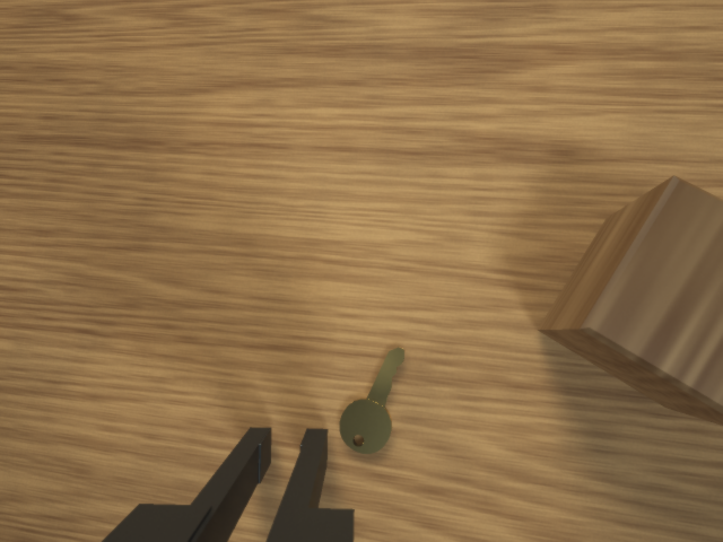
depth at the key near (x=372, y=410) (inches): 6.2
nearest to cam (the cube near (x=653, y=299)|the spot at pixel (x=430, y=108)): cube near (x=653, y=299)
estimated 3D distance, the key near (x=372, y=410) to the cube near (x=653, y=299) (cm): 9.3
